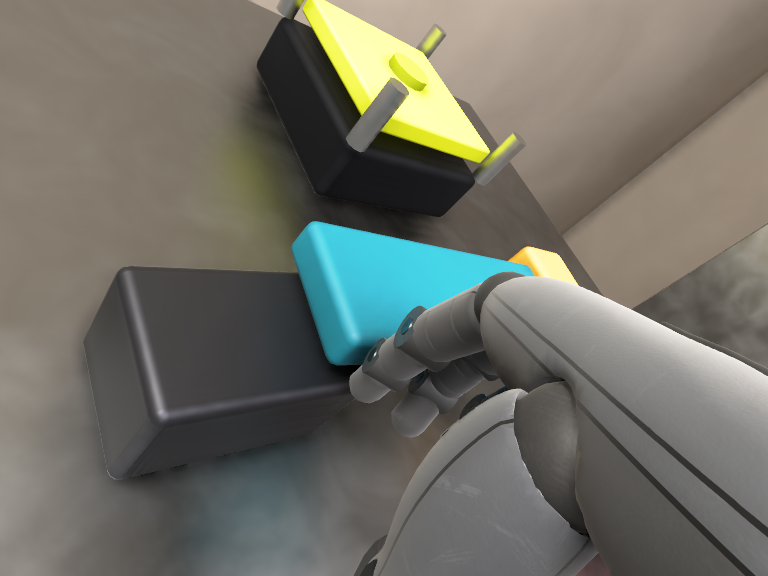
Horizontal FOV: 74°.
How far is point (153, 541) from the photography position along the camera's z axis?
188 millimetres

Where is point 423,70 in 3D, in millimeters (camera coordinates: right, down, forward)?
(36, -197, 461)

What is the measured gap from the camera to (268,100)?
0.43 m

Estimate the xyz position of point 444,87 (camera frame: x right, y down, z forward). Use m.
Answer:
(0.056, -0.185, 0.470)

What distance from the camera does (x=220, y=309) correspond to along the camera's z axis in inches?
7.81

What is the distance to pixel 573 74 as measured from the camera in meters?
1.33

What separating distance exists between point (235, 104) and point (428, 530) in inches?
14.80

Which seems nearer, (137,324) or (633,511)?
(633,511)

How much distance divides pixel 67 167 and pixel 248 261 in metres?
0.10

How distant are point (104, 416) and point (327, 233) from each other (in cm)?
11.2

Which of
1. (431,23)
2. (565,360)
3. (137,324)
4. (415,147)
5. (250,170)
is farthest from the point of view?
(431,23)

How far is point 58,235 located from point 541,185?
1.73 metres

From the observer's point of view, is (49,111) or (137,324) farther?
(49,111)

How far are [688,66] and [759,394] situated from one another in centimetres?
182.7

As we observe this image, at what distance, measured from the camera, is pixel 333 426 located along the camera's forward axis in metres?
0.27

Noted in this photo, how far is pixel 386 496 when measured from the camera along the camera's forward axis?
0.863 ft

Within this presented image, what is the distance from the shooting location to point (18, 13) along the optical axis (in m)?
0.31

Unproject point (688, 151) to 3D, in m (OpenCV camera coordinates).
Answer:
(1.153, -0.517, 1.932)

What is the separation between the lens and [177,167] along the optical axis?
0.31 metres

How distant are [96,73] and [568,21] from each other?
3.717 feet

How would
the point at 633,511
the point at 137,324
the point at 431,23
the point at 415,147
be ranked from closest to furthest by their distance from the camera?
the point at 633,511 → the point at 137,324 → the point at 415,147 → the point at 431,23

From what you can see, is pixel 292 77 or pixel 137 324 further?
pixel 292 77

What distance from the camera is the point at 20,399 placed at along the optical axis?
18.8 centimetres
